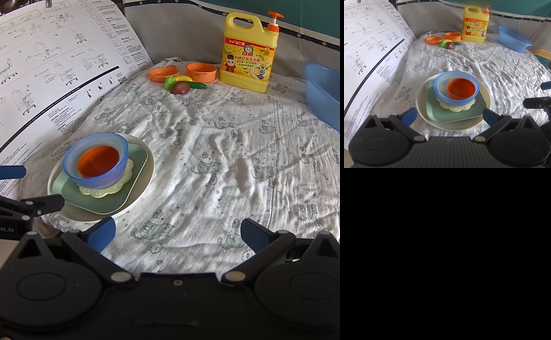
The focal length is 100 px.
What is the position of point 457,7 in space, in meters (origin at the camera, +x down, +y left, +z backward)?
(-0.553, -0.068, -0.586)

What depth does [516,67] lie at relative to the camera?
0.41 m

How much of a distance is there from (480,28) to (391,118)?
2.019 feet

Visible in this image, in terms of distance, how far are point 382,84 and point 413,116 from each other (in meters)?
0.26

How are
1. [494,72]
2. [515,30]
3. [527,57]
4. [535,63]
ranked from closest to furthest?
[494,72] → [535,63] → [527,57] → [515,30]

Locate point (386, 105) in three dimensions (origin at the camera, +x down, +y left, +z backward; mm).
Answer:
(61, 174, -253)

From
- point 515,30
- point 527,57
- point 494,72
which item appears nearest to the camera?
point 494,72

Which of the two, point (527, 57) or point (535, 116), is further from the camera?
point (527, 57)

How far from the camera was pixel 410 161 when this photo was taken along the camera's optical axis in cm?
4.0

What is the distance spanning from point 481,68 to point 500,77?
79 millimetres

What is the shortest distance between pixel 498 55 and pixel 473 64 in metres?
0.20

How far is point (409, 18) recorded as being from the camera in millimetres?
620

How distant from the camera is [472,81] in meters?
0.25

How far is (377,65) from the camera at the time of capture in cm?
30.9

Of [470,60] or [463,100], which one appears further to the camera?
[470,60]

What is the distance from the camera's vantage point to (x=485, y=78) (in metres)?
0.33

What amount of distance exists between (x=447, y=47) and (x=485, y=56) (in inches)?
7.49

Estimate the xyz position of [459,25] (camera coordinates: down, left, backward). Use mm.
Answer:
(-421, -85, -649)

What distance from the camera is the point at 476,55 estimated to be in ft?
1.49

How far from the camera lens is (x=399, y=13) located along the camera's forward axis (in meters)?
0.58

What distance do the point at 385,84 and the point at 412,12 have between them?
593mm

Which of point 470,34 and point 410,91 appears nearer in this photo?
point 410,91

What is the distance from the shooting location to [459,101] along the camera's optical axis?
0.20 metres
